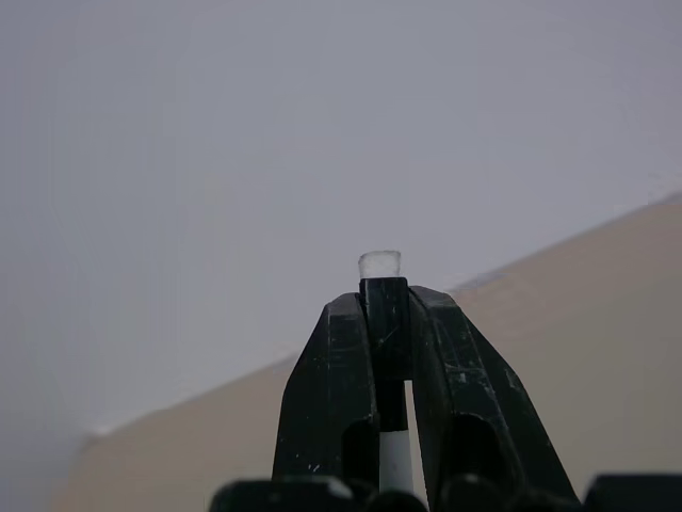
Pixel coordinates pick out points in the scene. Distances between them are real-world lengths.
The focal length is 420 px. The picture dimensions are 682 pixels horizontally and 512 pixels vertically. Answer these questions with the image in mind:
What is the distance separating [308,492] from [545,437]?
3.5cm

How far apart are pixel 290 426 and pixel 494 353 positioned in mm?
36

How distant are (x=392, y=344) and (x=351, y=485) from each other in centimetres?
3.8

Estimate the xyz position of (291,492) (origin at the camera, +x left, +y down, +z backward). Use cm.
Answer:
(0.6, 2.9, -5.1)

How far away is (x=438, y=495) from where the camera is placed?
0.068 metres

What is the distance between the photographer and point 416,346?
87mm

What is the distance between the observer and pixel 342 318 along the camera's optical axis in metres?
0.081

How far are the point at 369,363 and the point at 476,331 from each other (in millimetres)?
21

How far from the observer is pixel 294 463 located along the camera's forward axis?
5.9 cm

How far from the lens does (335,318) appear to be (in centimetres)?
8.1

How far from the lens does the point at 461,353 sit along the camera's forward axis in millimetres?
70

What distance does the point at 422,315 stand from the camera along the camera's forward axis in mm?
82

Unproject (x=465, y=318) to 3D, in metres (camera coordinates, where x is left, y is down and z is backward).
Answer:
(-0.023, 0.011, -0.079)

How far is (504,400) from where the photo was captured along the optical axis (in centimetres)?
6.3

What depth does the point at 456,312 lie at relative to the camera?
0.081m

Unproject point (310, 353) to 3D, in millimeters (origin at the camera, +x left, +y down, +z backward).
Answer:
(5, 16, -72)
